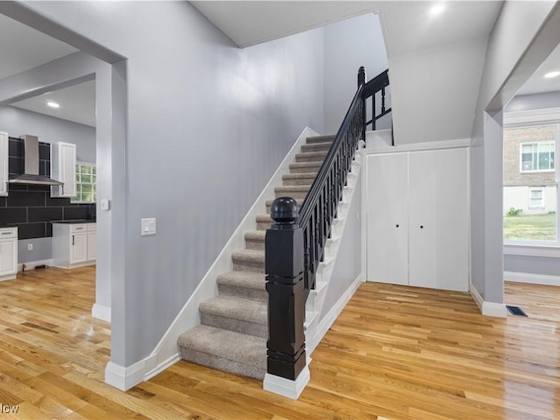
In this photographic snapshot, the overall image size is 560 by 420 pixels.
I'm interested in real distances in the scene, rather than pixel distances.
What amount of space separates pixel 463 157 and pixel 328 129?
266 cm

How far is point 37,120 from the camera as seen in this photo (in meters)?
5.51

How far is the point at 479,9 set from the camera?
2.43 meters

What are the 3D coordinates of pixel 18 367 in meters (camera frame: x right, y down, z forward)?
(-1.93, 1.16, 2.13)

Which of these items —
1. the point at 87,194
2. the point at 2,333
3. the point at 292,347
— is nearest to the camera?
the point at 292,347

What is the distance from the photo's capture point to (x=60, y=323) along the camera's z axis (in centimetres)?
297

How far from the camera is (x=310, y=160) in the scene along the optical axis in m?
4.42

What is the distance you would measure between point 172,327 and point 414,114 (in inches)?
143

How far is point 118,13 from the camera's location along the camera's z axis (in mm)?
1814

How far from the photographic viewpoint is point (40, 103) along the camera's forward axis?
4.97m

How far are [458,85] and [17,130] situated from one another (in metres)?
7.03

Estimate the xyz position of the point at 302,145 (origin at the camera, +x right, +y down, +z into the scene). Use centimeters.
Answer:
(37, -106, 474)

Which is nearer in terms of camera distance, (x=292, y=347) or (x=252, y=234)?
(x=292, y=347)

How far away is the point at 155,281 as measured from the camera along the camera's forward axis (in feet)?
6.92

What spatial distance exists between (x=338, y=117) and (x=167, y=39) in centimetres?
414

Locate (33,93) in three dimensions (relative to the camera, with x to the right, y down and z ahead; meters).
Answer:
(-2.90, -1.37, 3.41)

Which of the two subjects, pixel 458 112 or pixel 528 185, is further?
pixel 528 185

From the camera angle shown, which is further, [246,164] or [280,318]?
[246,164]

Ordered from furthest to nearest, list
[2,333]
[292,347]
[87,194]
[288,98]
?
[87,194] > [288,98] > [2,333] > [292,347]

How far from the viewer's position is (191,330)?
7.75 ft

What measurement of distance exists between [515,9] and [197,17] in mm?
2405

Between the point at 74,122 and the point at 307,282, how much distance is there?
6.39m

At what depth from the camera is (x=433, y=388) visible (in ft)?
6.16
